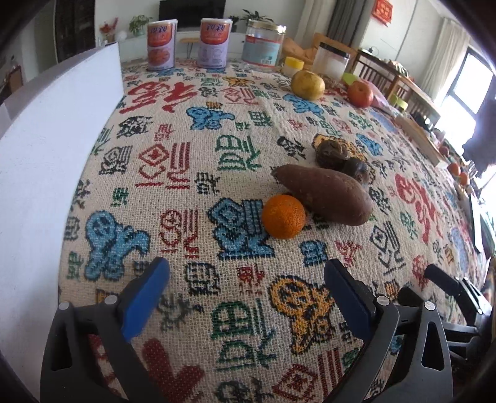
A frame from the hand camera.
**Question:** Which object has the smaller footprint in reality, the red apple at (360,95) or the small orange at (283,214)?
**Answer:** small orange

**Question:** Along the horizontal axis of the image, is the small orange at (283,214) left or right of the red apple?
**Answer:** left

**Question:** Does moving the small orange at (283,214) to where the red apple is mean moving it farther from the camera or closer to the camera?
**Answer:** farther

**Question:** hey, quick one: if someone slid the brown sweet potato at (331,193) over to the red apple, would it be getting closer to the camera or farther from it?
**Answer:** farther

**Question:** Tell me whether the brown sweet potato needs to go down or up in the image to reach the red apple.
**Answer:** up

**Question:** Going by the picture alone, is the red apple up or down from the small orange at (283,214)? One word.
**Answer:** up

